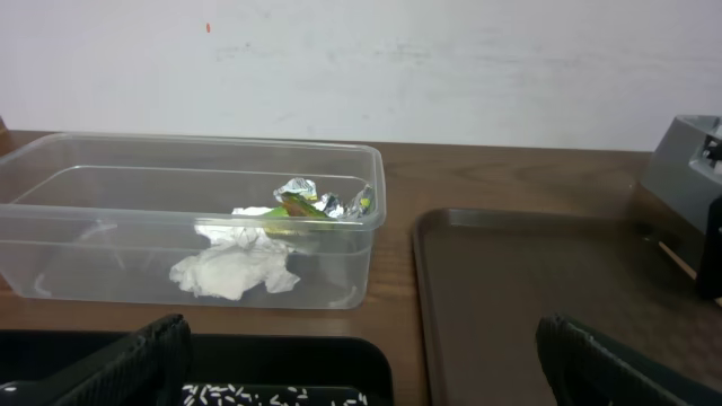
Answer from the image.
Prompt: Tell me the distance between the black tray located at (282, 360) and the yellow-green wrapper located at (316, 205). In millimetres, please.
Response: That's roughly 127 mm.

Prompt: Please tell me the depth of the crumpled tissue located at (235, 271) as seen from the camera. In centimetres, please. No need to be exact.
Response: That's 29 cm.

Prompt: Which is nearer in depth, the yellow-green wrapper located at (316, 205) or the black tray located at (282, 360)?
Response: The black tray is the nearer one.

